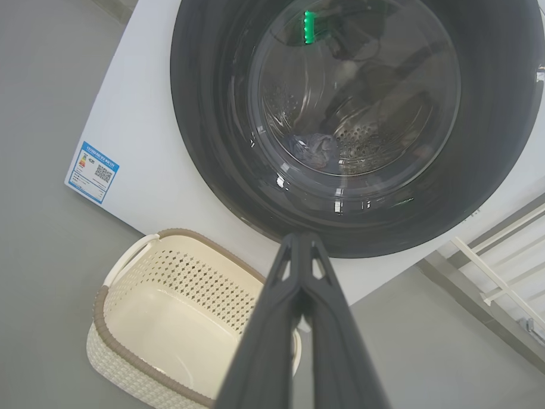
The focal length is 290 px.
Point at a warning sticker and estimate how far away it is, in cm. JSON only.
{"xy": [93, 171], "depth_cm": 47.9}
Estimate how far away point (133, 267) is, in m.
0.40
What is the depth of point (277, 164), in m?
0.44
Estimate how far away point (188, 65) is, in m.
0.35
